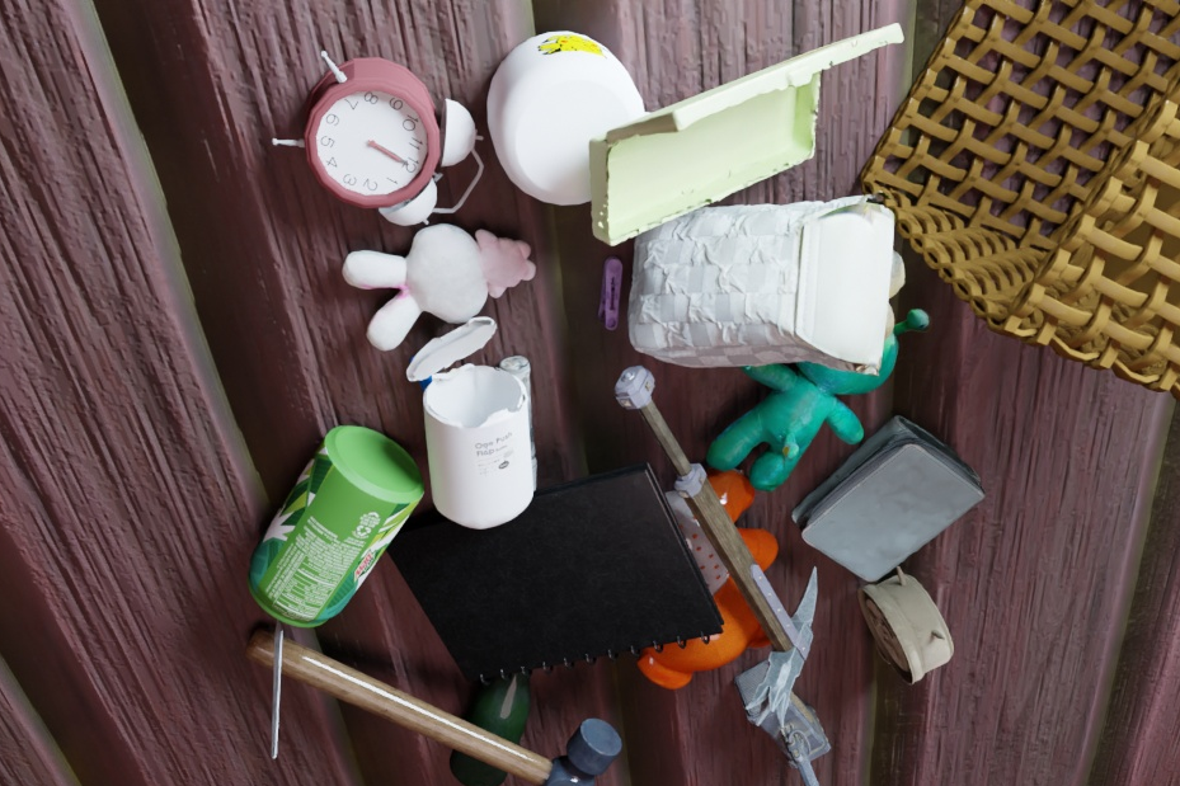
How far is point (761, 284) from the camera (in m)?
0.726
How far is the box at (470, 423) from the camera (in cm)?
83.1
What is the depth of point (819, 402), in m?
0.832
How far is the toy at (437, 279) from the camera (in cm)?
79.3
